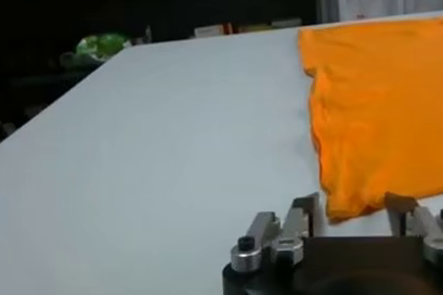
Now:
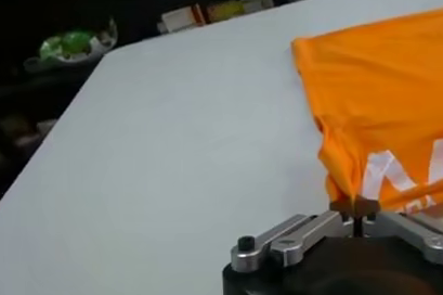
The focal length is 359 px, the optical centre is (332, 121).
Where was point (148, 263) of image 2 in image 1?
[88, 247]
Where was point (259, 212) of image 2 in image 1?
[217, 213]
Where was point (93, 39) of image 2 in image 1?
[127, 43]
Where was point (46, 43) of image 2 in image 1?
[83, 41]
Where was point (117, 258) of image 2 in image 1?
[58, 238]
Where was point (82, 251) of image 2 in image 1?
[27, 226]
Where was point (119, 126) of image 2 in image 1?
[111, 113]
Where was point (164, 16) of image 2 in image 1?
[196, 30]
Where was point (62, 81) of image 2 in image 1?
hidden
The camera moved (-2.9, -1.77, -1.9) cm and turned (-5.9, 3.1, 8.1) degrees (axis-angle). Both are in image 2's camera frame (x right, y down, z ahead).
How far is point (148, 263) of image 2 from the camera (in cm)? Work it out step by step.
Match in image 1: (88, 247)
Lens distortion: small
Corrected for the turn = (88, 247) rotated by (5.9, -3.1, -8.1) degrees = (86, 245)
Shift in x = 86 - 148 = -62 px
Pixels from centre = 86 - 332 = -246 px
Depth = (focal length · move right - pixels from centre · move ahead) / shift = (359 · (-2.9) - (-246) · (-1.9)) / (-62) = (-1041.1 - 467.4) / (-62) = -1508.5 / (-62) = 24.3 cm
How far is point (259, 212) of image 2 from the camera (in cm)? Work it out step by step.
Match in image 1: (217, 213)
Lens distortion: small
Corrected for the turn = (217, 213) rotated by (5.9, -3.1, -8.1) degrees = (210, 192)
Shift in x = 210 - 259 = -49 px
Pixels from centre = 210 - 332 = -122 px
Depth = (focal length · move right - pixels from centre · move ahead) / shift = (359 · (-2.9) - (-122) · (-1.9)) / (-49) = (-1041.1 - 231.8) / (-49) = -1272.9 / (-49) = 26.0 cm
